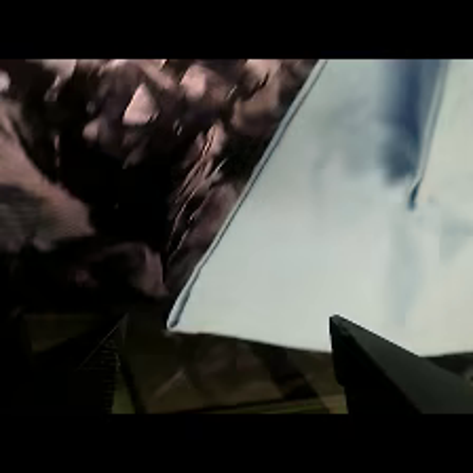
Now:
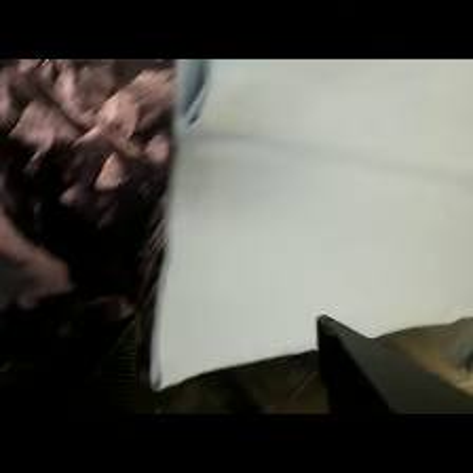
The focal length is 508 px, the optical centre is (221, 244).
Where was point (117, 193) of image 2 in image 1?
[146, 129]
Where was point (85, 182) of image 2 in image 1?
[111, 115]
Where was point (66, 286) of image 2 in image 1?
[87, 229]
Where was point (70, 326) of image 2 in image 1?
[91, 272]
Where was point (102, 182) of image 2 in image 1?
[130, 116]
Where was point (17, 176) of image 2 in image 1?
[35, 102]
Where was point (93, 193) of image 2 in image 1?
[120, 127]
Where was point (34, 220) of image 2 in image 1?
[53, 154]
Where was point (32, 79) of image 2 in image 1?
out of view
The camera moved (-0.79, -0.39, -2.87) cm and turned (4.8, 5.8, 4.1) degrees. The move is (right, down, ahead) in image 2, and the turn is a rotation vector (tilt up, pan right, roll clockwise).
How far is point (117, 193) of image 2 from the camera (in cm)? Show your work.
Match in image 1: (146, 129)
Lens distortion: small
Without the rotation = (146, 129) rotated by (-4.8, -5.8, -4.1) degrees = (87, 179)
Shift in x = 87 - 117 = -30 px
Pixels from centre = 87 - 221 = -134 px
Depth = (focal length * move right - pixels from centre * move ahead) / shift = (508 * (-0.79) - (-134) * (-2.87)) / (-30) = (-401.32 - 384.58) / (-30) = -785.9 / (-30) = 26.2 cm
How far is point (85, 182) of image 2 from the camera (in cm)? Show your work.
Match in image 1: (111, 115)
Lens distortion: small
Without the rotation = (111, 115) rotated by (-4.8, -5.8, -4.1) degrees = (51, 167)
Shift in x = 51 - 85 = -34 px
Pixels from centre = 51 - 221 = -170 px
Depth = (focal length * move right - pixels from centre * move ahead) / shift = (508 * (-0.79) - (-170) * (-2.87)) / (-34) = (-401.32 - 487.9) / (-34) = -889.22 / (-34) = 26.2 cm
